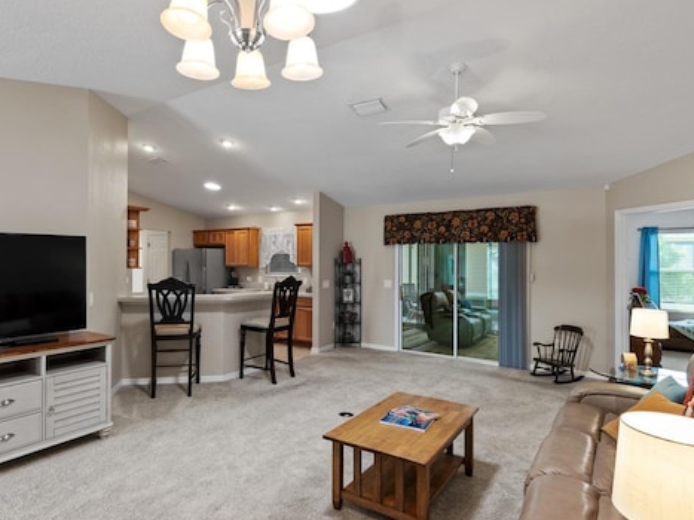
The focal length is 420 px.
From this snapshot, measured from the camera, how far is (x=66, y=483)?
2430 millimetres

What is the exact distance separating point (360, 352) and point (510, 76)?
4401 mm

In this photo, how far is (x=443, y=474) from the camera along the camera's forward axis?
2540 mm

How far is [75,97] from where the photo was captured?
3.37m

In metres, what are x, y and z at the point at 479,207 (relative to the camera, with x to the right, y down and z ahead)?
(1.79, -0.73, 6.01)

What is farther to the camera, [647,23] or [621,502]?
[647,23]

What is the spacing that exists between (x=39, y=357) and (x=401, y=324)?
16.4ft

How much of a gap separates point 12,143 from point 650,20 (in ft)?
14.4

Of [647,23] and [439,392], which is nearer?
[647,23]

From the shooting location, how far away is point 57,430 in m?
2.79

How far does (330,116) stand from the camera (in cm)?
408

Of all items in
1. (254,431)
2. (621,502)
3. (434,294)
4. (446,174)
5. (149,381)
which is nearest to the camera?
(621,502)

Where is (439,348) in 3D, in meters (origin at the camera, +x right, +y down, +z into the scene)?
(1.36, 1.33, 6.54)

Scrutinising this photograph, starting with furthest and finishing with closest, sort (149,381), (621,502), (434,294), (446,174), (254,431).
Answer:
1. (434,294)
2. (446,174)
3. (149,381)
4. (254,431)
5. (621,502)

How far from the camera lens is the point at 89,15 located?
90.8 inches

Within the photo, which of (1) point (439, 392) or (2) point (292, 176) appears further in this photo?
(2) point (292, 176)

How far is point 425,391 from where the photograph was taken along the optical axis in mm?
4663

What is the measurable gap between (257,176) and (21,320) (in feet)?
11.9

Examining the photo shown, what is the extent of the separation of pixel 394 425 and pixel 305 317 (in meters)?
4.50

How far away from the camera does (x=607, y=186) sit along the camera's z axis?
5.31m

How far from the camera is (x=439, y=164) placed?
16.7 ft

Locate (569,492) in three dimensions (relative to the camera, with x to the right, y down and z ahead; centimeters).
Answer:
(93, 98, 188)

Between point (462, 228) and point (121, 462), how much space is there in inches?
192
